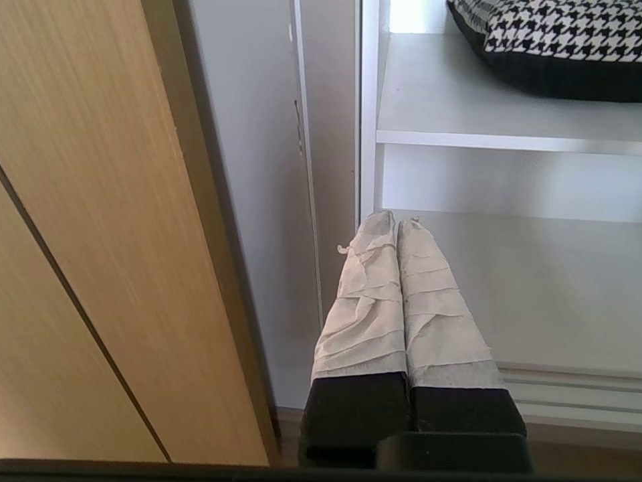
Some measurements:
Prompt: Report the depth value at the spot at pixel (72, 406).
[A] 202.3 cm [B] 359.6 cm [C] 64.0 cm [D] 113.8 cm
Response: [C] 64.0 cm

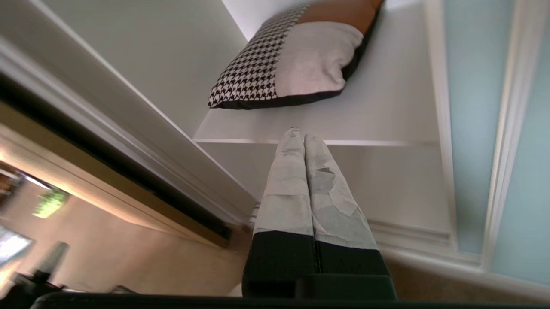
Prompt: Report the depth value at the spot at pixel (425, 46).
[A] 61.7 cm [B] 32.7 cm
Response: [A] 61.7 cm

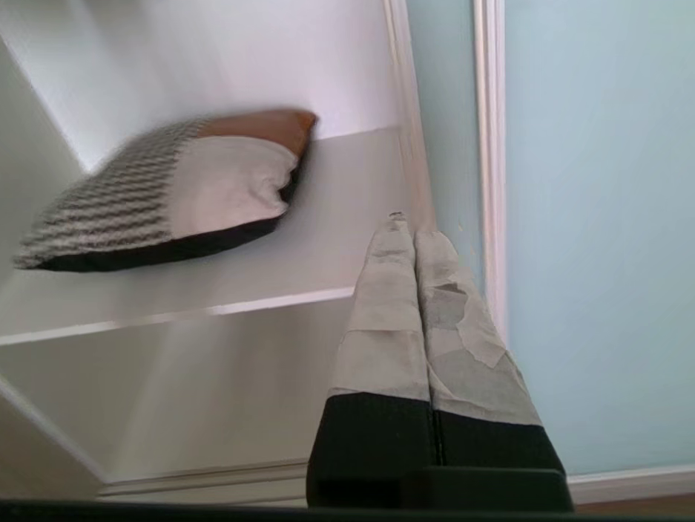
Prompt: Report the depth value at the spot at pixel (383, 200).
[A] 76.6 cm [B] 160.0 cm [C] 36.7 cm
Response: [A] 76.6 cm

